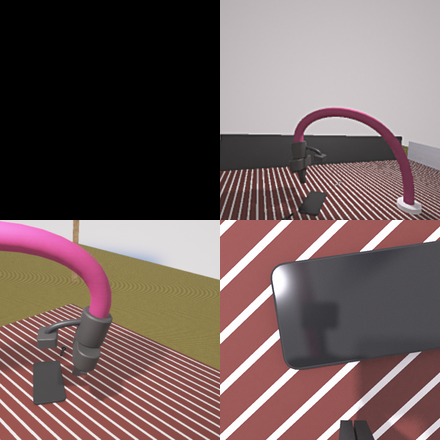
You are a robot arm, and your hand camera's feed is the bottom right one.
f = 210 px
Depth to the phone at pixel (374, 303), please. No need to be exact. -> Close to 14 cm.
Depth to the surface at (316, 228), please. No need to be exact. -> Close to 14 cm.
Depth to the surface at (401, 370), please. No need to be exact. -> Close to 15 cm.
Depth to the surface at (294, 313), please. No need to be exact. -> Close to 14 cm.
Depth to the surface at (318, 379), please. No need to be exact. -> Close to 15 cm.
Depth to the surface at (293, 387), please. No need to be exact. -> Close to 15 cm.
